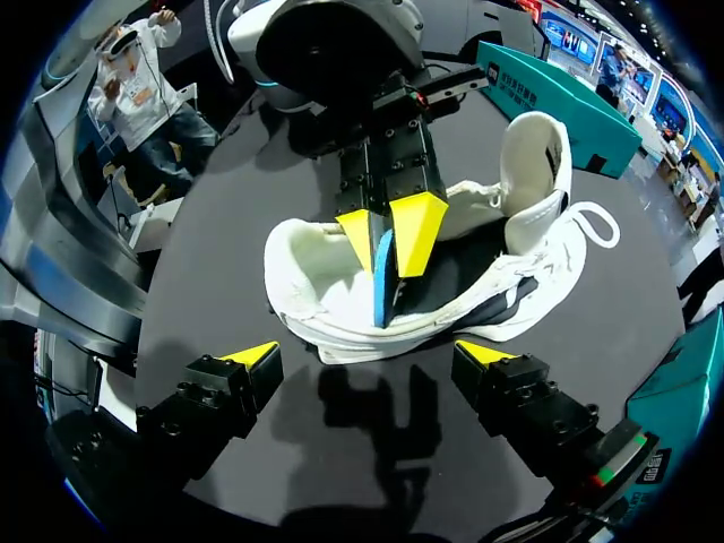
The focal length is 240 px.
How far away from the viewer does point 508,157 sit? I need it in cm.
Its depth is about 10.6 cm.
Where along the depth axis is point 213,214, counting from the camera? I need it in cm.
Maybe 28.0 cm.
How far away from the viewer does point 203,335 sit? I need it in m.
Approximately 0.199 m.
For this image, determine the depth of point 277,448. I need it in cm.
The camera is 14.7 cm from point 277,448.
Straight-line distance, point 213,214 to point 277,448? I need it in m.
0.294 m or so.
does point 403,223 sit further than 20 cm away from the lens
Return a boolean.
false
